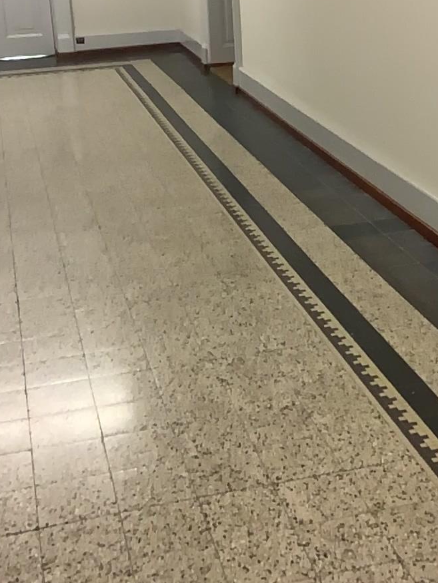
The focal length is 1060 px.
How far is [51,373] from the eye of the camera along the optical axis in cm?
356

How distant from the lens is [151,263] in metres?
4.50

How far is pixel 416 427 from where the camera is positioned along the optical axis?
3.06 metres

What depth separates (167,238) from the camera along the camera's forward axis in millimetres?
4796

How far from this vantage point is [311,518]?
270 cm

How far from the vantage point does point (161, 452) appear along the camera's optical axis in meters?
3.05

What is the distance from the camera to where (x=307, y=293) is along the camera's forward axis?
4.08 m

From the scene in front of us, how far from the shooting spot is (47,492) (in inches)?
114

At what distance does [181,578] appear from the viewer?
252 cm

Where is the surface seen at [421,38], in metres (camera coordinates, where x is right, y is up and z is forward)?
(0.87, 1.09, 4.45)
